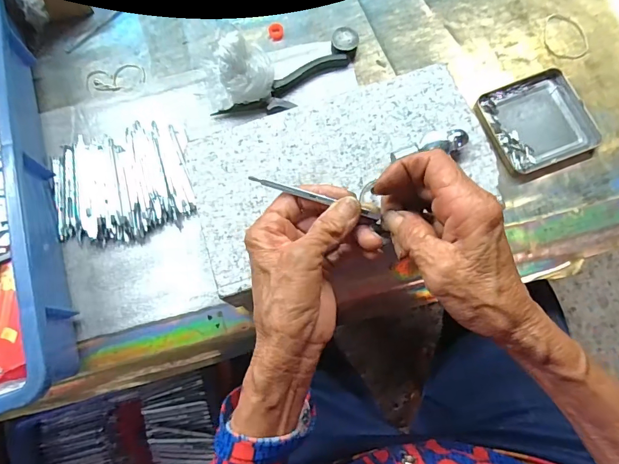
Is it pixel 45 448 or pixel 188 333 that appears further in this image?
pixel 45 448

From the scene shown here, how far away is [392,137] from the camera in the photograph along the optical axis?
0.339m

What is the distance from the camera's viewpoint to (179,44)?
0.474 metres

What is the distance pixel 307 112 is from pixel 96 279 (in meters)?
0.262

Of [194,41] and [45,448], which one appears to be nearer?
[194,41]

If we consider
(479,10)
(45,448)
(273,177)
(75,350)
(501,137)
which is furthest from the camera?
(45,448)

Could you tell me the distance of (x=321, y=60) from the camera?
0.450 m

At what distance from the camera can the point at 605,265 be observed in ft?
3.053

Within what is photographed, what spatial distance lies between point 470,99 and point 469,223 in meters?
0.270

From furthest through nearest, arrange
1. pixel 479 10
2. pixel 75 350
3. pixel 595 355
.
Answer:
pixel 595 355, pixel 479 10, pixel 75 350

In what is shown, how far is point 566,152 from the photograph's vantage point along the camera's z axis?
410 mm

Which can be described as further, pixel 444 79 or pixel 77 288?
pixel 77 288

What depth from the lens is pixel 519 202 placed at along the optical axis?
1.310 ft

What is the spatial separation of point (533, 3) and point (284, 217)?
43.3 cm

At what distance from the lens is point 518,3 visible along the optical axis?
46.8 centimetres

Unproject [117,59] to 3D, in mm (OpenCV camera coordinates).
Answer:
(-229, -205, 473)

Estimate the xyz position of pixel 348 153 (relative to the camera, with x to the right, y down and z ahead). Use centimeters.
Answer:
(3.3, -6.6, 33.5)

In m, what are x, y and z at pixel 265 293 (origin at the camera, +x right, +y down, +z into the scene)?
(-0.026, 0.036, 0.232)

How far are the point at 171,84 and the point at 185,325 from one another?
271 millimetres

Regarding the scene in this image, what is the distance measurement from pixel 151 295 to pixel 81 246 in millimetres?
89

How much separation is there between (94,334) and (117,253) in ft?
0.264

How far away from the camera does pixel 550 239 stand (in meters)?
0.397

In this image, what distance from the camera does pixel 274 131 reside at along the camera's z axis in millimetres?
344
